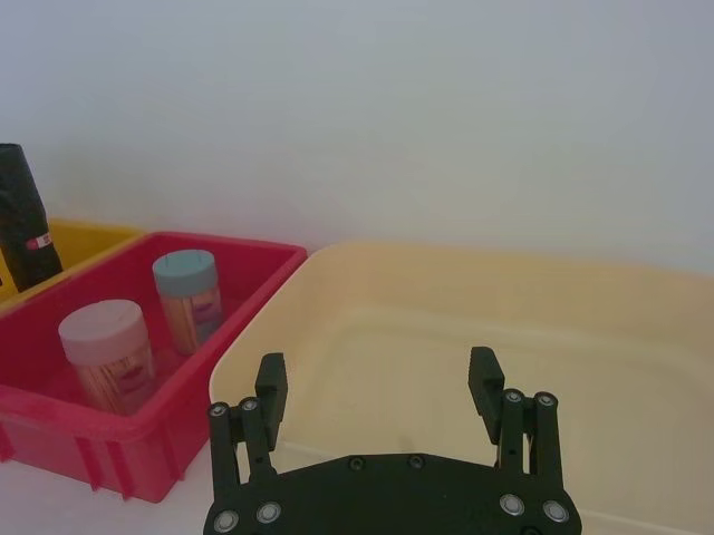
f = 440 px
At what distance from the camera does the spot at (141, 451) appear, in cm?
Approximately 23.1 cm.
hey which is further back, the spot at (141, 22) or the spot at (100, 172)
The spot at (100, 172).
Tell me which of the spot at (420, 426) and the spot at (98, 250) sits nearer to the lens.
The spot at (420, 426).
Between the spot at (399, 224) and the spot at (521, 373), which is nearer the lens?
The spot at (521, 373).
